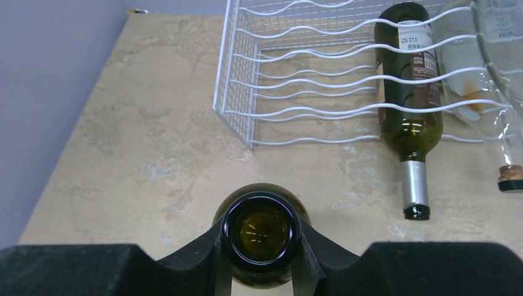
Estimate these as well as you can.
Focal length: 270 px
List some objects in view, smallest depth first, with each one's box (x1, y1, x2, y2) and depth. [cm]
clear glass bottle: [433, 0, 523, 193]; 30.9 cm
white wire rack: [213, 0, 509, 149]; 46.7 cm

